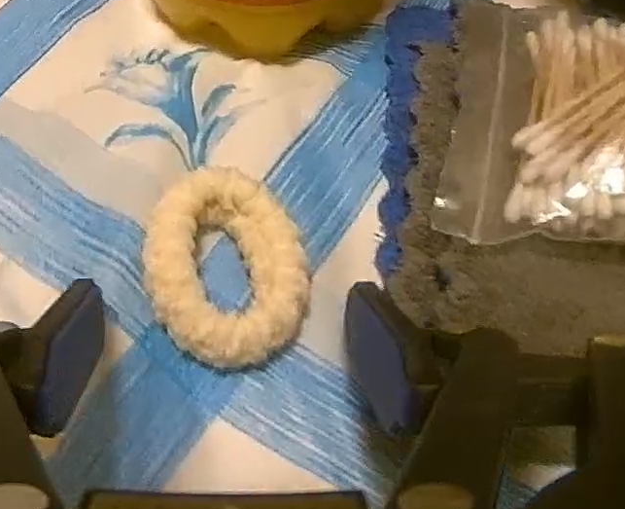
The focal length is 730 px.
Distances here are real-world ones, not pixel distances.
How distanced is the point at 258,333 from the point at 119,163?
0.221 ft

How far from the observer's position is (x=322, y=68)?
0.739 feet

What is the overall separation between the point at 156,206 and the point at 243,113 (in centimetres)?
4.8

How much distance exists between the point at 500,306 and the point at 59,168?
12.5 cm

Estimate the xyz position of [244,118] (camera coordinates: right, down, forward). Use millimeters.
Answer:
(-20, -40, 213)

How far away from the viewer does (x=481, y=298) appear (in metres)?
0.17

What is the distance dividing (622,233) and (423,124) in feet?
0.21

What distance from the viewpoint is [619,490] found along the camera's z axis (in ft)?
0.21

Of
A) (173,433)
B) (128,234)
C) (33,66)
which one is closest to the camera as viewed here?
(173,433)

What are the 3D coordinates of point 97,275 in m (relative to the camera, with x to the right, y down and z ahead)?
(-0.056, 0.006, 0.184)

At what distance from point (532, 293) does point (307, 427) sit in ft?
0.21

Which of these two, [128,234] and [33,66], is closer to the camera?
[128,234]

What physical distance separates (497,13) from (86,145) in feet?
0.44

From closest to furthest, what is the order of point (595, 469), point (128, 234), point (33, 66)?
point (595, 469), point (128, 234), point (33, 66)

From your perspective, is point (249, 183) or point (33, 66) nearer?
point (249, 183)

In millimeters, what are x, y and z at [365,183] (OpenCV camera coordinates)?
(15, -20, 207)

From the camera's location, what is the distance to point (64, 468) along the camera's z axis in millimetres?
162

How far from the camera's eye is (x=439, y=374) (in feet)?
0.33

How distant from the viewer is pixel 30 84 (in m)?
0.21

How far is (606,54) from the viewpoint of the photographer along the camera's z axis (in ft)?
0.65

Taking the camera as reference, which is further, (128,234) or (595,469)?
(128,234)

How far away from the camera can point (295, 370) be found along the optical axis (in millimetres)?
180

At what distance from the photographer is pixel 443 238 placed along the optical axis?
0.19 meters
